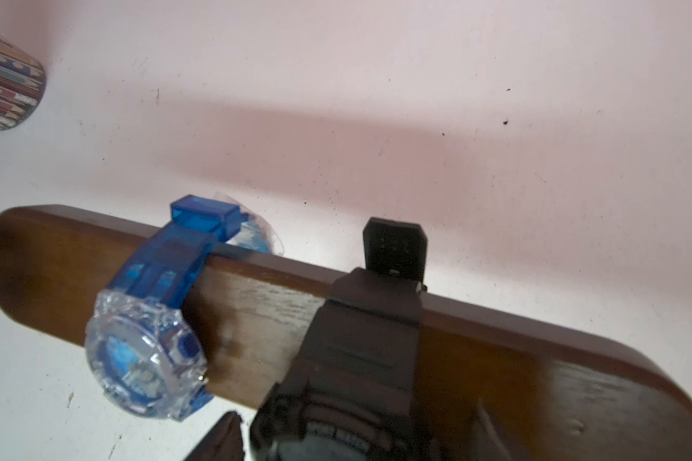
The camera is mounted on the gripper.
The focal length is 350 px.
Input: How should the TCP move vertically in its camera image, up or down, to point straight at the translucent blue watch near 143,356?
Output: To be aimed dead at the translucent blue watch near 143,356, I should move in my camera view up.
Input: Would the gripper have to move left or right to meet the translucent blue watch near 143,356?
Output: With the gripper as reference, the translucent blue watch near 143,356 sits to the left.
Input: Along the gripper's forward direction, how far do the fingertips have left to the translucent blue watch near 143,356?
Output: Along the tool axis, the translucent blue watch near 143,356 sits beyond the tool tip by 1.3 centimeters.
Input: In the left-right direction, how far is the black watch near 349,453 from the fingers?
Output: The lateral shift required before the jaws line up with the black watch near 349,453 is 0.3 centimeters to the left.
